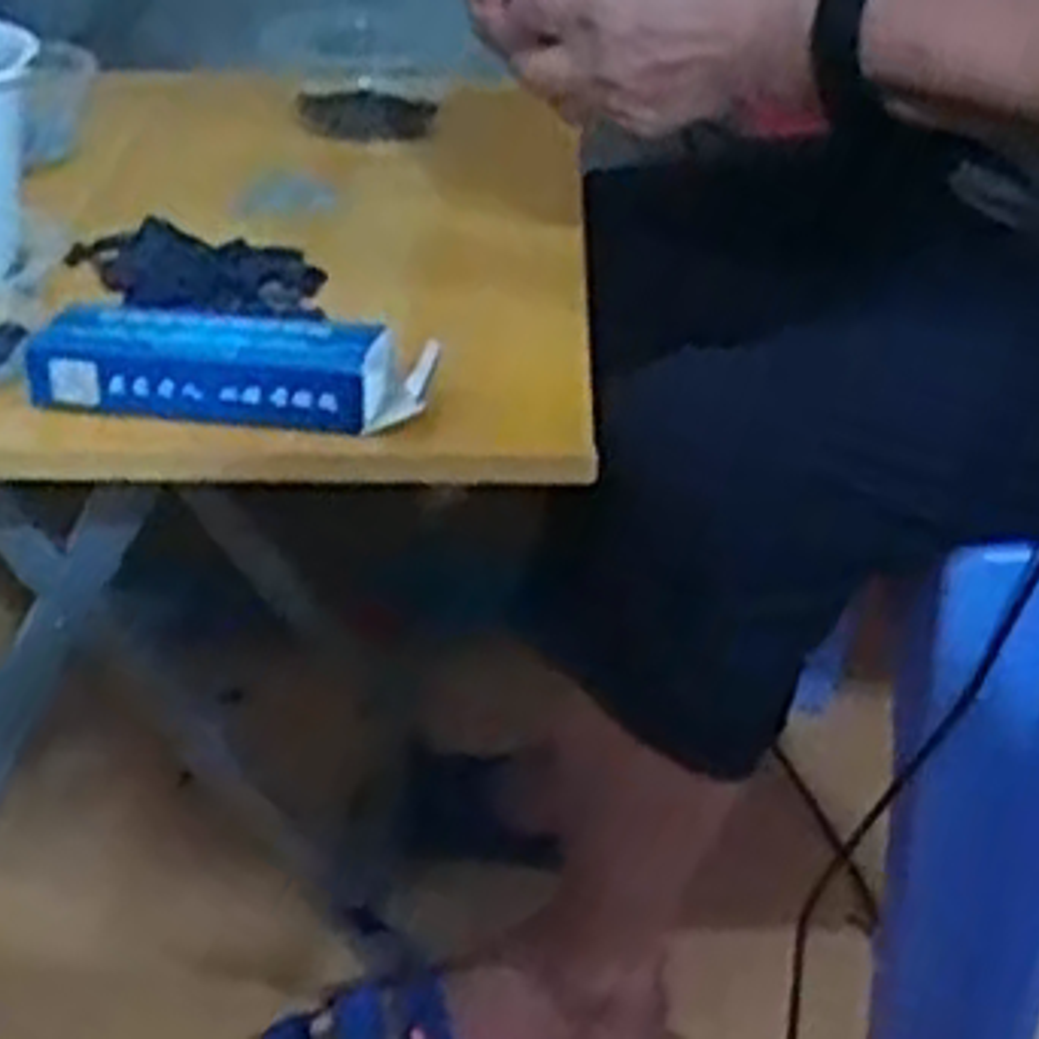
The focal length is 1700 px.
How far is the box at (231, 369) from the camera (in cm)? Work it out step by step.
Edges: (23, 354), (428, 384)
Real size ≈ 18.2 cm
Size in the image = √((428 - 23)² + (384 - 354)²) = 406 px
Distance = focal length · real size / size in the image = 1700 · 18.2 / 406 = 76.2 cm
